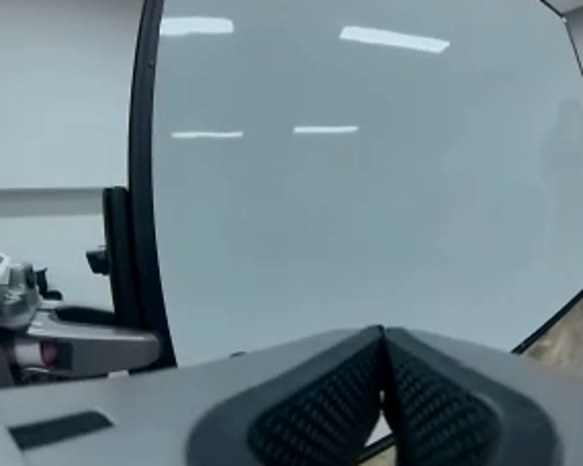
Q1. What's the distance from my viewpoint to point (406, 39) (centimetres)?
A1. Roughly 37.6 cm from the viewpoint.

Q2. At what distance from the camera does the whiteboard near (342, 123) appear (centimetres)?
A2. It's 34.1 cm away.

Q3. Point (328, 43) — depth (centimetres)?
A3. 33.4 cm.

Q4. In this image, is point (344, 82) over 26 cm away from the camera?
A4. Yes.

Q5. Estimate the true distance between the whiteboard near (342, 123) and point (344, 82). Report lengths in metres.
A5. I'd say 0.055 m.

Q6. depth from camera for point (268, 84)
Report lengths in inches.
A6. I'd say 12.3 in.

